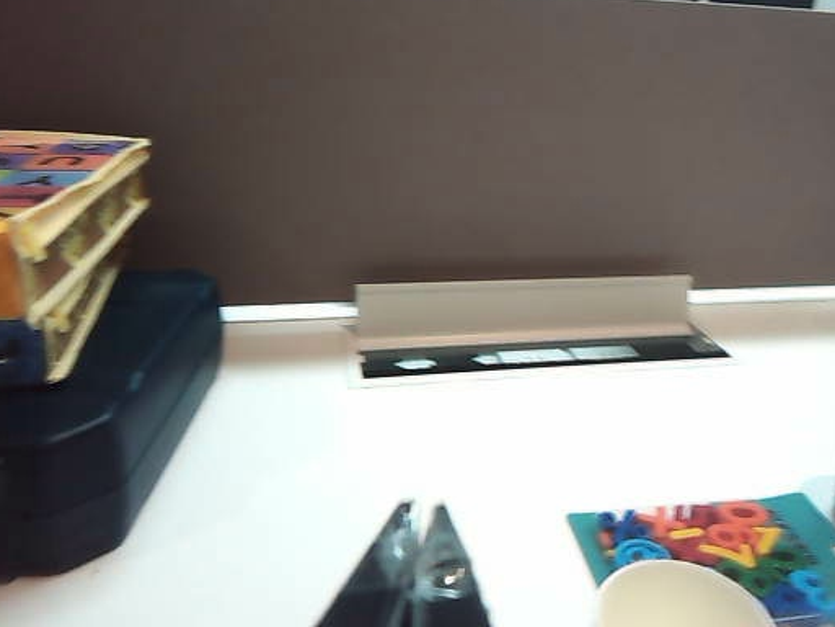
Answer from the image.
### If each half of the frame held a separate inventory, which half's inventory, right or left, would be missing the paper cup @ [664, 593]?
Left.

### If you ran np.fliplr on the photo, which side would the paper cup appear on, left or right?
Left.

